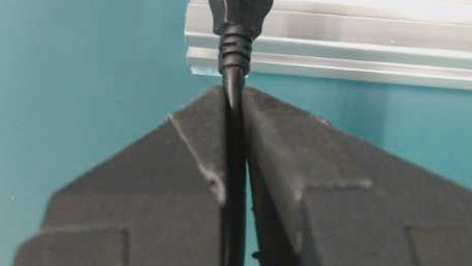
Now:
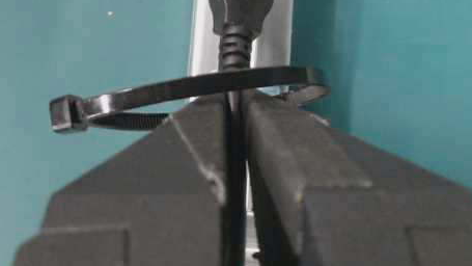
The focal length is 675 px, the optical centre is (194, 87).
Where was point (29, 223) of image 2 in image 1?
[73, 1]
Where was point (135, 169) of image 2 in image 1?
on the gripper
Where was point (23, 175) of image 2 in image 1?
out of view
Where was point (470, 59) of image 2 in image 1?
out of view
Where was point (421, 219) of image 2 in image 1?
on the gripper
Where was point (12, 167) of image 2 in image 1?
out of view
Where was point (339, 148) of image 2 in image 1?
on the gripper
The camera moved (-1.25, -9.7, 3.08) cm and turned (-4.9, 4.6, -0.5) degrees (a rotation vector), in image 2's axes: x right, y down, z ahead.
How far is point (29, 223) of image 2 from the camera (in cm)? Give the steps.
Same point in image 1: (73, 1)
Lens distortion: small
Without the rotation = (73, 1) rotated by (4.9, -4.6, 0.5) degrees = (15, -62)
Shift in y = -62 − 223 = -285 px
Pixels from centre = -62 − 87 = -149 px
Depth = (focal length × move down − pixels from centre × move ahead) ÷ shift = (675 × (-9.7) − (-149) × 3.08) ÷ (-285) = (-6547.5 − (-458.92)) ÷ (-285) = -6088.58 ÷ (-285) = 21.4 cm
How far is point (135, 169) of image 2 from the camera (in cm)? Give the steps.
Same point in image 1: it moves with the camera, so can't triangulate
Estimated depth ≈ 9.0 cm
